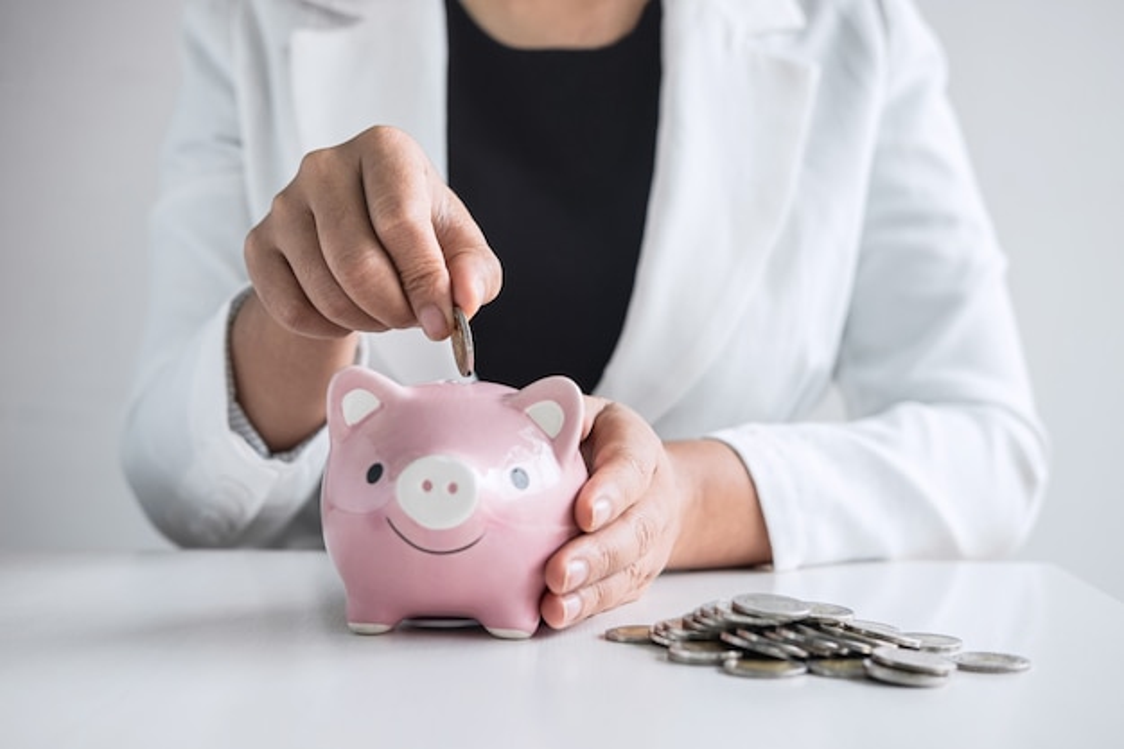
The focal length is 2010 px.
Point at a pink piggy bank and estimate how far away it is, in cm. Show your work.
Pixel: (447, 496)
Endpoints: (340, 575), (580, 403)
Size in pixels = √((580 − 340)² + (575 − 403)²) = 295 px
Real size ≈ 9.2 cm
Distance = focal length × real size ÷ size in pixels = 2010 × 9.2 ÷ 295 = 62.7 cm
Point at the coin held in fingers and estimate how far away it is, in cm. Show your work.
Pixel: (462, 343)
Endpoints: (458, 308), (467, 376)
Size in pixels = √((467 − 458)² + (376 − 308)²) = 69 px
Real size ≈ 2.2 cm
Distance = focal length × real size ÷ size in pixels = 2010 × 2.2 ÷ 69 = 64.1 cm
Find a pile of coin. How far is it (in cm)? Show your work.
Pixel: (810, 643)
Endpoints: (609, 629), (1029, 665)
Size in pixels = √((1029 − 609)² + (665 − 629)²) = 422 px
Real size ≈ 12.9 cm
Distance = focal length × real size ÷ size in pixels = 2010 × 12.9 ÷ 422 = 61.4 cm
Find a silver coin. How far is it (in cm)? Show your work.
Pixel: (913, 661)
Endpoints: (871, 654), (956, 669)
Size in pixels = √((956 − 871)² + (669 − 654)²) = 86 px
Real size ≈ 2.5 cm
Distance = focal length × real size ÷ size in pixels = 2010 × 2.5 ÷ 86 = 58.4 cm
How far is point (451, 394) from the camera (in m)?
0.641
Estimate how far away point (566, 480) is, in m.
0.637
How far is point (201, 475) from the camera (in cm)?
83.5
